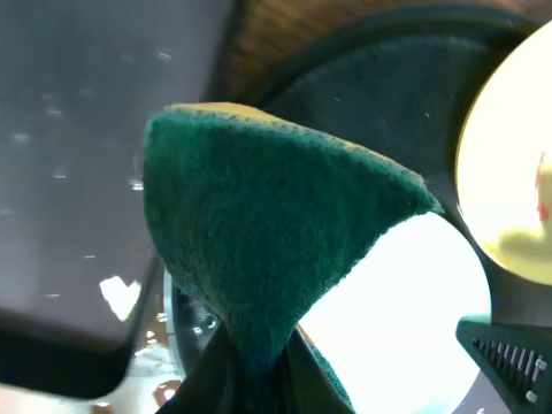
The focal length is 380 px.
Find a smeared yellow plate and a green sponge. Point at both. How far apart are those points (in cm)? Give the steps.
Smeared yellow plate: pixel (538, 162), depth ≈ 25.9 cm
Green sponge: pixel (275, 200), depth ≈ 7.0 cm
Offset in the image plane ≈ 19.6 cm
Depth offset = 25.9 - 7.0 = 18.9 cm
Total distance = √(offset in the image plane² + depth offset²) = √(19.6² + 18.9²) = 27.2 cm
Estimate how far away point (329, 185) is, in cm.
7.0
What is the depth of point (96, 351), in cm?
24.5
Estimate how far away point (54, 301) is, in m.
0.24
